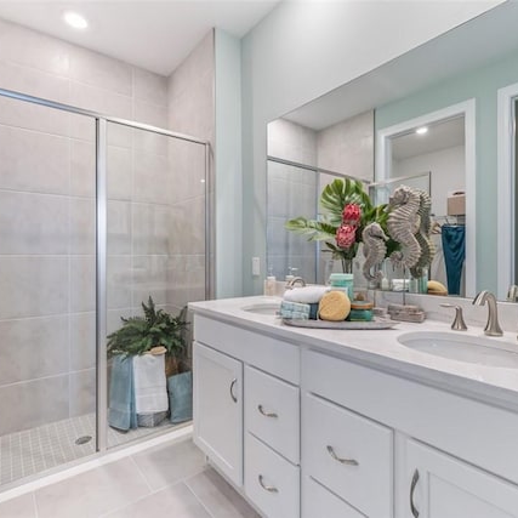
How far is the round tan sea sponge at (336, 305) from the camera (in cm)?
117.4
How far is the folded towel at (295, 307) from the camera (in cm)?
122.4
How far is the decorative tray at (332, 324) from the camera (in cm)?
111.9
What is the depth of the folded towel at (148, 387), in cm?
195.8
